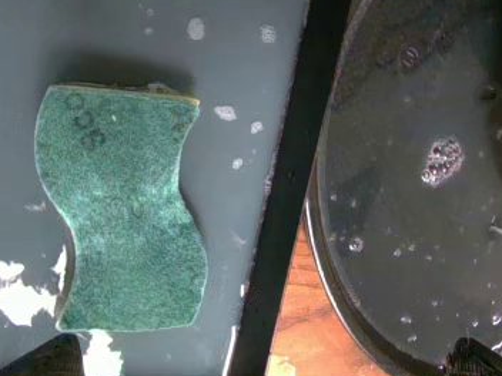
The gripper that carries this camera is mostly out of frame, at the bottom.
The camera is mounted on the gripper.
Operator: Quick one: lateral offset from the jaws to the green sponge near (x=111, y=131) (centimeters)? Roughly is fine.
Robot: 7 centimetres left.
Operator: If the end effector travels 20 centimetres straight along where it's pointed, does it stop short of the green sponge?
Robot: Nope.
